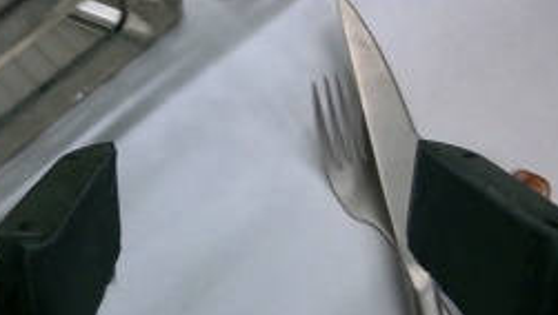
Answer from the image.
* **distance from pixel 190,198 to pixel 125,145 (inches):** 1.4
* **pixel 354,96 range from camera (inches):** 8.5
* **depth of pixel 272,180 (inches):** 7.9
